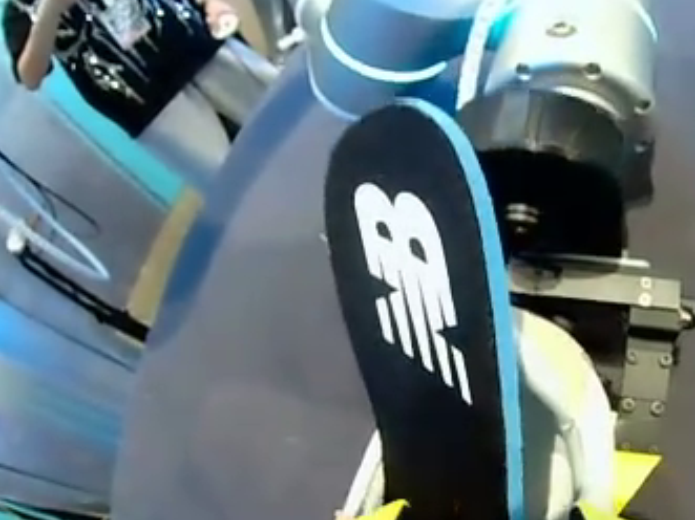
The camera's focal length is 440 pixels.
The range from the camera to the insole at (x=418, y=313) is 4.5 inches.
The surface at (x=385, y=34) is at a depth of 9.9 inches.
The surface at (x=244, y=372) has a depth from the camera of 12.7 inches.
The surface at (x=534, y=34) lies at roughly 7.7 inches from the camera.
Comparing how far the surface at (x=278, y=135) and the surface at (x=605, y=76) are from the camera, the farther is the surface at (x=278, y=135).
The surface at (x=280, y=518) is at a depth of 9.6 inches.
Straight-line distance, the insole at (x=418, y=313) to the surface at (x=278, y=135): 16.6 inches.
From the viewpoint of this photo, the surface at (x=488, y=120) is 5.3 inches away.
